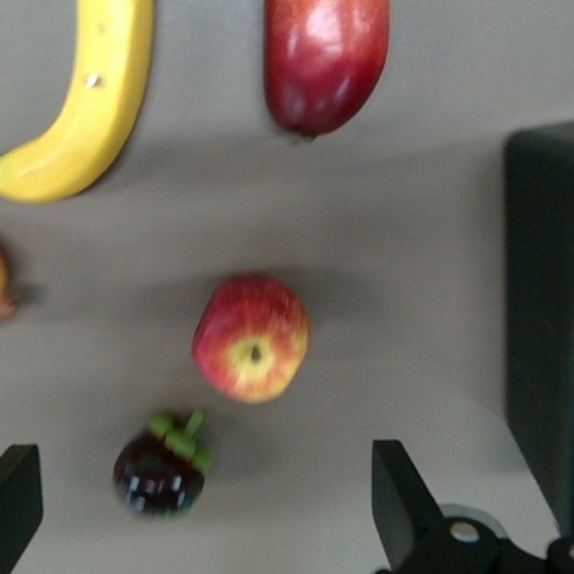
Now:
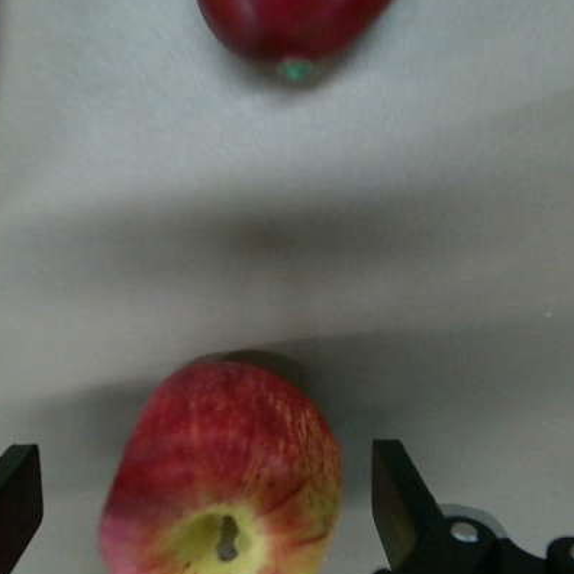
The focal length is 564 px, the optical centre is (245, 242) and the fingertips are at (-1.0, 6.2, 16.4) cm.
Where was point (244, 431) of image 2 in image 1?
[267, 307]
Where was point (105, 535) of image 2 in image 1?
[198, 350]
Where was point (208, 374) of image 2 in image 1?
[248, 280]
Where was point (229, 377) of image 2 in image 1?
[260, 282]
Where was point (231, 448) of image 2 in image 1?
[262, 314]
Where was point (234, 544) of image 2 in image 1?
[258, 356]
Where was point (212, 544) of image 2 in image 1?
[248, 355]
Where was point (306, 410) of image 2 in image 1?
[295, 301]
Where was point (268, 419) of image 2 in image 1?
[278, 303]
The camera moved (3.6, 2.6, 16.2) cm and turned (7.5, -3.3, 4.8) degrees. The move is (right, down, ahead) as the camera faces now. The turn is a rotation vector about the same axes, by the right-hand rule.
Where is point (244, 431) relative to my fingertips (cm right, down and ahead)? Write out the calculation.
Match in image 1: (267, 307)
Lens distortion: small
Corrected for the turn = (267, 307) rotated by (-7.5, 3.3, -4.8) degrees = (309, 380)
Shift in x = 309 - 244 = 65 px
Pixels from centre = 309 - 245 = 64 px
Depth = (focal length × move right - pixels from centre × move ahead) / shift = (564 × 3.6 - 64 × 16.2) / 65 = (2030.4 - 1036.8) / 65 = 993.6 / 65 = 15.3 cm
Right of the camera = (x - centre x) × depth / focal length = (244 - 245) × 15.3 / 564 = 0.0 cm
Down from the camera = (y - centre y) × depth / focal length = (431 - 242) × 15.3 / 564 = 5.1 cm
From the fingertips = (right, down, depth) - fingertips = (0.0, 5.1, 15.3) - (-1.0, 6.2, 16.4) = (1.0, -1.1, -1.1) cm
Is that point where the fingertips would close? maybe
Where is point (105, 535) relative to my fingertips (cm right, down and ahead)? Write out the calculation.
Match in image 1: (198, 350)
Lens distortion: small
Corrected for the turn = (198, 350) rotated by (-7.5, 3.3, -4.8) degrees = (242, 431)
Shift in x = 242 - 105 = 137 px
Pixels from centre = 242 - 245 = -3 px
Depth = (focal length × move right - pixels from centre × move ahead) / shift = (564 × 3.6 - (-3) × 16.2) / 137 = (2030.4 - (-48.6)) / 137 = 2079 / 137 = 15.2 cm
Right of the camera = (x - centre x) × depth / focal length = (105 - 245) × 15.2 / 564 = -3.8 cm
Down from the camera = (y - centre y) × depth / focal length = (535 - 242) × 15.2 / 564 = 7.9 cm
From the fingertips = (right, down, depth) - fingertips = (-3.8, 7.9, 15.2) - (-1.0, 6.2, 16.4) = (-2.8, 1.7, -1.2) cm
Is that point where the fingertips would close? maybe
